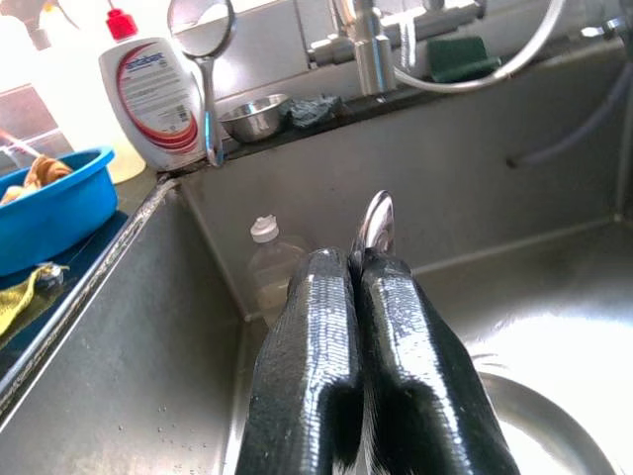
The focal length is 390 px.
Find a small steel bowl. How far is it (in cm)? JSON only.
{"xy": [253, 121], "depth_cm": 42.2}
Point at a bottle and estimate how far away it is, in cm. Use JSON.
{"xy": [152, 91], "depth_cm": 40.3}
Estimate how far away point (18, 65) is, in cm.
41.9
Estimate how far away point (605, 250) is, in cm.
47.3
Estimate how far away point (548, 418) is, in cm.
31.6
